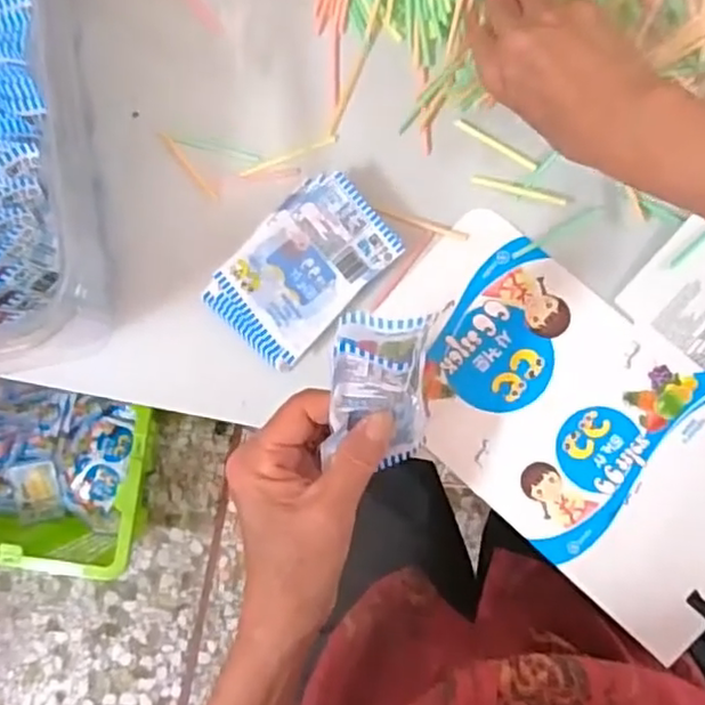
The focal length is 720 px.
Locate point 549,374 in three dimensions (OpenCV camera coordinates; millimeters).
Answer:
(118, 14, 437)

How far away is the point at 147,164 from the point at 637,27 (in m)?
0.319

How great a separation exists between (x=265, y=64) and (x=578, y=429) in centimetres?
31.0

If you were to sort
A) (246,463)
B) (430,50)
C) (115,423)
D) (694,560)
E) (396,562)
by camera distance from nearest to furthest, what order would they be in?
(246,463) < (694,560) < (430,50) < (396,562) < (115,423)

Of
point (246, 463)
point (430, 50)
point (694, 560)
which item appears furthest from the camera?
point (430, 50)

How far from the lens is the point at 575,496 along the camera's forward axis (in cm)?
42.4

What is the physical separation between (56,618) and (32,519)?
155 mm

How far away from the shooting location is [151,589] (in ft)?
3.504

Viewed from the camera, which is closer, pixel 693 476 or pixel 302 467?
pixel 302 467

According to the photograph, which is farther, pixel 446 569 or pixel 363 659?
pixel 446 569

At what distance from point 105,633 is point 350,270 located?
0.854 m

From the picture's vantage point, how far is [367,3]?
47.8 cm

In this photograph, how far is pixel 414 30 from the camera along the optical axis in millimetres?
474

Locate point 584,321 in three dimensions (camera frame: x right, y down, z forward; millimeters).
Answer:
(140, -19, 440)

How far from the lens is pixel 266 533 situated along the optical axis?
1.103 ft

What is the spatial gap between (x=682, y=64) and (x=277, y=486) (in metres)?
0.349

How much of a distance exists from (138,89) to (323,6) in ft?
0.449

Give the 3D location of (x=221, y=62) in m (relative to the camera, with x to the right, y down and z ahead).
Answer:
(-0.088, -0.195, 0.480)

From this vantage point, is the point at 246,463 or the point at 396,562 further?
the point at 396,562

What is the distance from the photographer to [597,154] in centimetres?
37.9

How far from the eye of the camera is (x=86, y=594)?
3.488 ft

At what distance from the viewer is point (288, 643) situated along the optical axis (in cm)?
33.5

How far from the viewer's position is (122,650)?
41.43 inches
